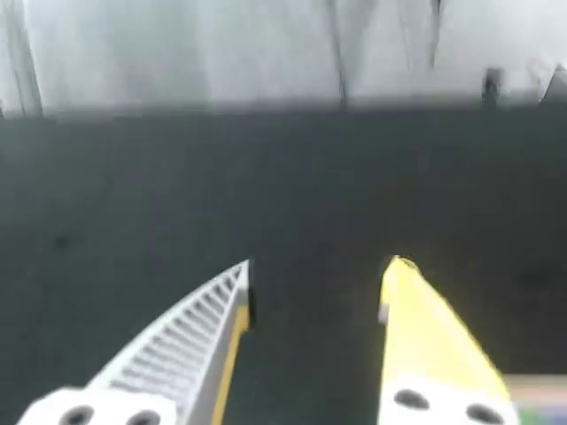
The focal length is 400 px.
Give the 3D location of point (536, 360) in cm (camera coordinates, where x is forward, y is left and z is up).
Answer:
(21.1, -13.7, -8.0)

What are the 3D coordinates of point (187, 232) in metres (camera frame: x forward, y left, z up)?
(0.306, 0.066, -0.019)

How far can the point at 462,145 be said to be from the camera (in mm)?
361

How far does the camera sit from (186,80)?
603 mm

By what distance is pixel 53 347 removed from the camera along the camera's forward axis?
239 mm

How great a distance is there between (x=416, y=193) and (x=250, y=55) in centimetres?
36.5

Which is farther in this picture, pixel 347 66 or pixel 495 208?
pixel 347 66

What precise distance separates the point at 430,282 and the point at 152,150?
0.916 feet

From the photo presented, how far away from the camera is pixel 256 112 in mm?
438

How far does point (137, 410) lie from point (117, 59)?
2.006 ft

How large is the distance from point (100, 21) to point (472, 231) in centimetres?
54.7

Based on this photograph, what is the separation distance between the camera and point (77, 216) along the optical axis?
0.329 metres

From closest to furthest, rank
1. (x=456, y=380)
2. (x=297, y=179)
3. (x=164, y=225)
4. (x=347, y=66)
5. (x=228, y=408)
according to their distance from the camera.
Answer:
(x=456, y=380) → (x=228, y=408) → (x=164, y=225) → (x=297, y=179) → (x=347, y=66)

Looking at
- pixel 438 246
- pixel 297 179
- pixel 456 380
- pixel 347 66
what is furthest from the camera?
pixel 347 66

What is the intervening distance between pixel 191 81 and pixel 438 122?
0.369 m

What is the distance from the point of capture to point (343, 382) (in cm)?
21.1

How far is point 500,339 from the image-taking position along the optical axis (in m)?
0.222

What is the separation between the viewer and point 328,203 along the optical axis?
31.9 cm

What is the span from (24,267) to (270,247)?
0.578 ft

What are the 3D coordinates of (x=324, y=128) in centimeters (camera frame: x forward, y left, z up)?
(40.1, -5.0, 7.9)

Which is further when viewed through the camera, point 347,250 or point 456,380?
point 347,250

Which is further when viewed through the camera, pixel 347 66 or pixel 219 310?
pixel 347 66

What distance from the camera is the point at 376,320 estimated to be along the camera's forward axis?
0.237 m
